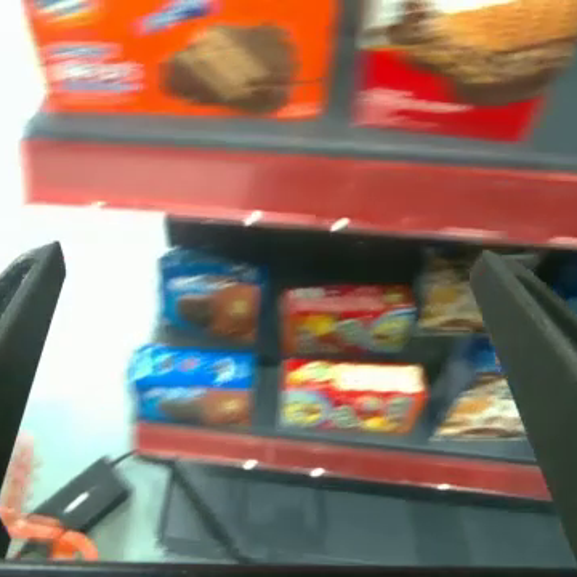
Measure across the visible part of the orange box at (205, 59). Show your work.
Real span ≈ 16.2 cm
Opposite edges: (40, 59), (330, 59)
Span in the image = 330 - 40 = 290 px
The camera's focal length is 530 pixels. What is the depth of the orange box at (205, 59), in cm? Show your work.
Depth = focal length × real span / span in the image = 530 × 16.2 / 290 = 29.6 cm
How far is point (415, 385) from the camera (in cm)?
55.1
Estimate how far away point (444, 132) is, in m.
0.295
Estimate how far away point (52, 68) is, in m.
0.299
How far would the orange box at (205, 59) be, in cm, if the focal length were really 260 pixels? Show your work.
Depth = focal length × real span / span in the image = 260 × 16.2 / 290 = 14.5 cm
